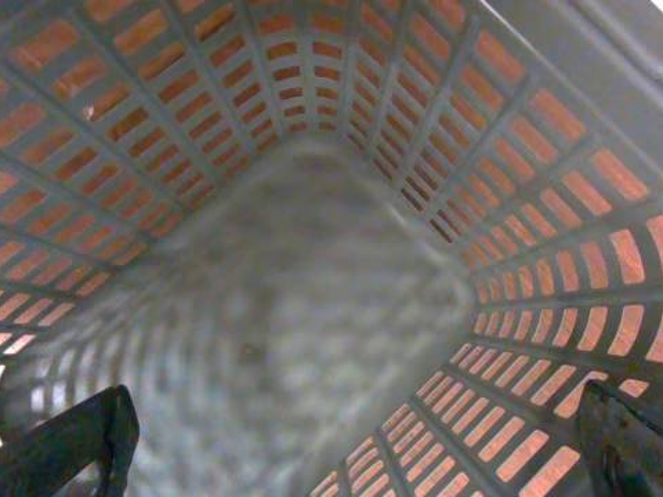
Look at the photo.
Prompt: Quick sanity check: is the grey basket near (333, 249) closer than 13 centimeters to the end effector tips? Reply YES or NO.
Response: NO

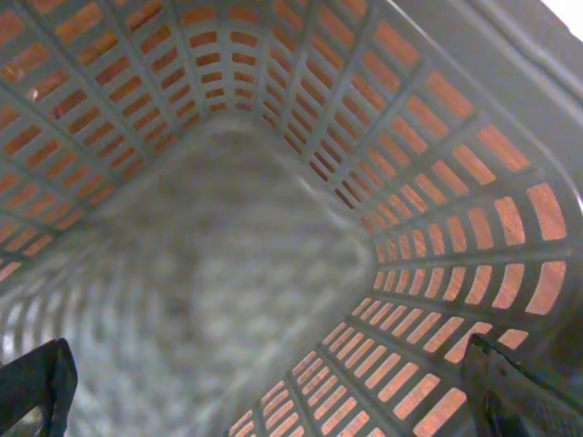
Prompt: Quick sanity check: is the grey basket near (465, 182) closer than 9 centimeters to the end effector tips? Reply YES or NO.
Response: NO

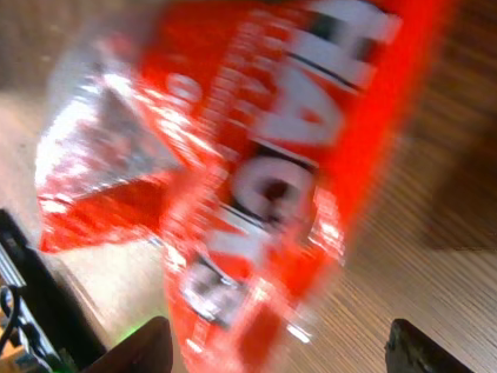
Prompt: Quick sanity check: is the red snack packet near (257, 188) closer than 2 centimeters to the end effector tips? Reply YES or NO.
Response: NO

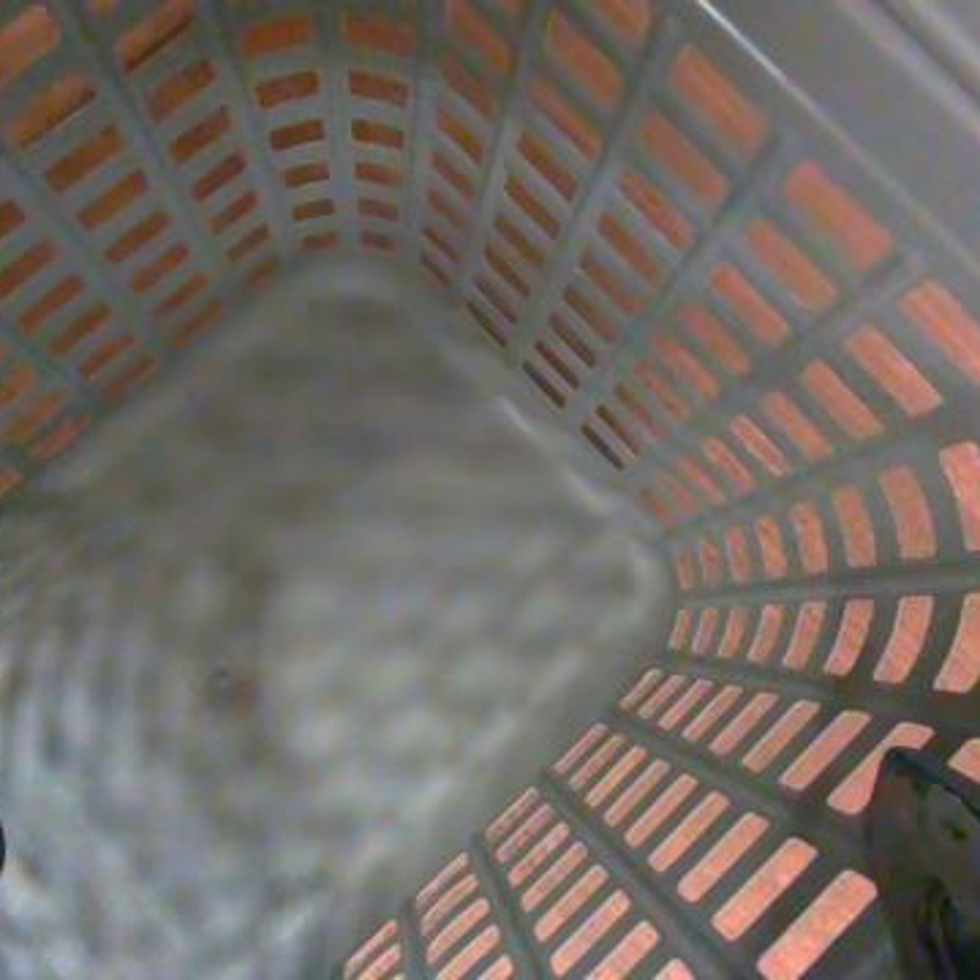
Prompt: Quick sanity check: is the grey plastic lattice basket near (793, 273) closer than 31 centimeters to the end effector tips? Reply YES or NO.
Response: YES

